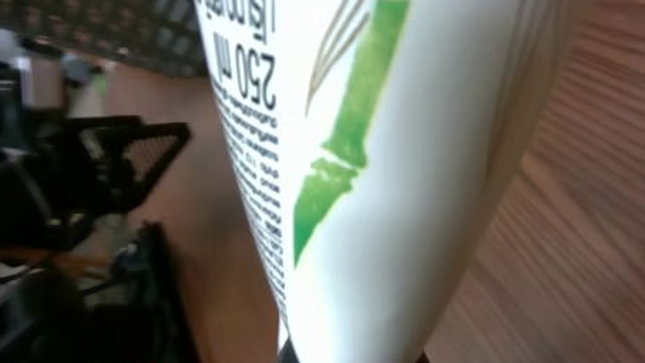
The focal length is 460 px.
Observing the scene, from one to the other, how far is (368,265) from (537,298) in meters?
0.249

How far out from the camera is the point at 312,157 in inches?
2.37

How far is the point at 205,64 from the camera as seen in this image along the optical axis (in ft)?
1.806

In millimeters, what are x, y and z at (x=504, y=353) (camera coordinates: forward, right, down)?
(277, 112, 105)

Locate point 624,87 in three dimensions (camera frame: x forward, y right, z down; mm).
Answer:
(263, 181, -56)

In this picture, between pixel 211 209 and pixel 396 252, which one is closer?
pixel 396 252

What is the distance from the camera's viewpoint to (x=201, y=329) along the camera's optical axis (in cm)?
49.6

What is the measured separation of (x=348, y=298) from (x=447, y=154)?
0.081 ft

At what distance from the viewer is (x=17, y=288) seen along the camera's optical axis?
425mm

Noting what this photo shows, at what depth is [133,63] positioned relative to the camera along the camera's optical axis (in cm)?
51.6

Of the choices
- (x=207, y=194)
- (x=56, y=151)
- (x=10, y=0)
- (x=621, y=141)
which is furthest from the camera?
(x=207, y=194)

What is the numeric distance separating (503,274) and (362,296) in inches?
9.98

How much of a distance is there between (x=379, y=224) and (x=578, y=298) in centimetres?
24.7

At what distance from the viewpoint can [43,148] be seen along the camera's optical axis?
36.4 cm

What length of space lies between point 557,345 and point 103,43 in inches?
18.74

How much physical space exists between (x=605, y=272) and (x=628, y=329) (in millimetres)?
31

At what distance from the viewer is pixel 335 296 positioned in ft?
0.216

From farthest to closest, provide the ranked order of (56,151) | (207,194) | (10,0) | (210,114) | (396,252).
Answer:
1. (210,114)
2. (207,194)
3. (10,0)
4. (56,151)
5. (396,252)

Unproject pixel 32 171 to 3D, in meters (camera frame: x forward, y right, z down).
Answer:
(0.363, -0.220, -0.008)

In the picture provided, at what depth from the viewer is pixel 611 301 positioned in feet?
0.800

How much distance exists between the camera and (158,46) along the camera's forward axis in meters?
0.501

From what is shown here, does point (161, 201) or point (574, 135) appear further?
point (161, 201)

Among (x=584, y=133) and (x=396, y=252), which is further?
(x=584, y=133)
